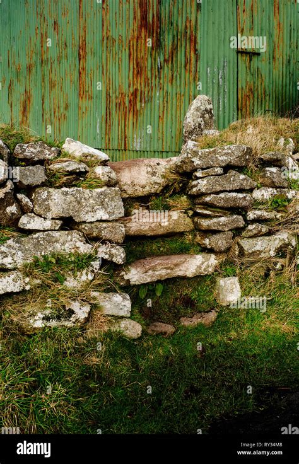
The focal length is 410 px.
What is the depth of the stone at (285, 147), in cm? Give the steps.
Endpoints: (290, 138), (290, 155)
True span ≈ 28.7 cm
Span in pixels = 155 − 138 = 17 px
Depth = focal length × true span / span in pixels = 410 × 28.7 / 17 = 692.2 cm
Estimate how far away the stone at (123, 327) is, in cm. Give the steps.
Endpoints: (111, 323), (141, 336)
True span ≈ 39.0 cm
Span in pixels = √((141 − 111)² + (336 − 323)²) = 33 px
Depth = focal length × true span / span in pixels = 410 × 39.0 / 33 = 484.5 cm
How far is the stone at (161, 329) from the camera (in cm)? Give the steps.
Endpoints: (147, 327), (175, 330)
True span ≈ 35.4 cm
Span in pixels = √((175 − 147)² + (330 − 327)²) = 28 px
Depth = focal length × true span / span in pixels = 410 × 35.4 / 28 = 518.4 cm
